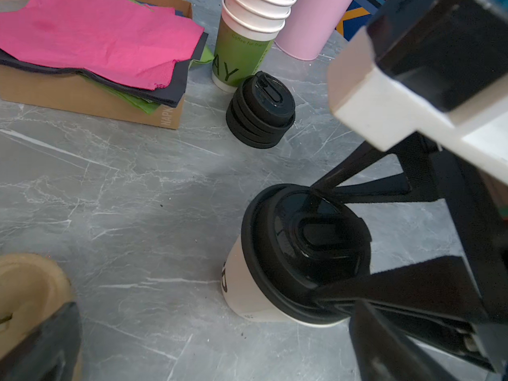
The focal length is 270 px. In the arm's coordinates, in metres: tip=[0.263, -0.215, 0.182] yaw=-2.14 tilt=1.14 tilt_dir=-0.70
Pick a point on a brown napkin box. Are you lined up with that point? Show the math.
Brown napkin box: at (89, 100)
Going straight down, the gripper lands at: (157, 357)
Offset right in the picture ≈ -0.107 m
Offset up in the picture ≈ 0.228 m
Picture right, in the arm's axes = (cos(yaw), sin(yaw)) = (cos(-2.14), sin(-2.14)) = (-0.539, -0.842)
Picture up, in the arm's axes = (-sin(yaw), cos(yaw)) = (0.842, -0.539)
Move = offset right * picture right + offset up * picture up = -0.107 * (-0.539, -0.842) + 0.228 * (0.842, -0.539) = (0.250, -0.033) m
Goal = tip + move = (0.263, -0.215) + (0.250, -0.033) = (0.513, -0.248) m
Length of the move = sqrt(0.250^2 + (-0.033)^2) = 0.252 m
Lined up (within 0.02 m)? 0.252 >= 0.02, so no
